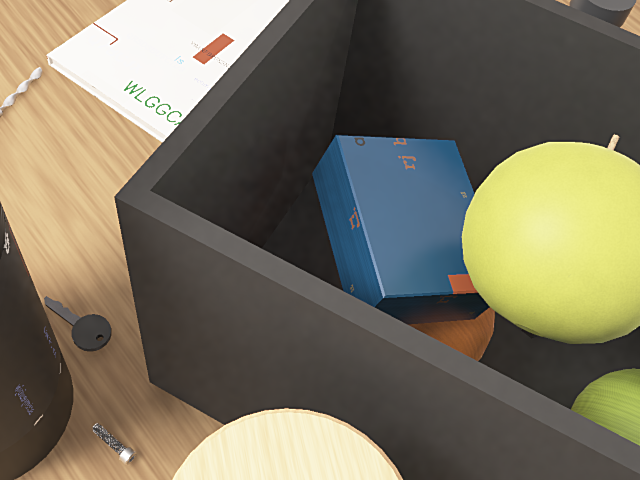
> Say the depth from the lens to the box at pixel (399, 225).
Somewhere near 0.331 metres.
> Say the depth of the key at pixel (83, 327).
Somewhere near 0.419 metres.
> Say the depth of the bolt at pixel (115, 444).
Somewhere near 0.384 metres.
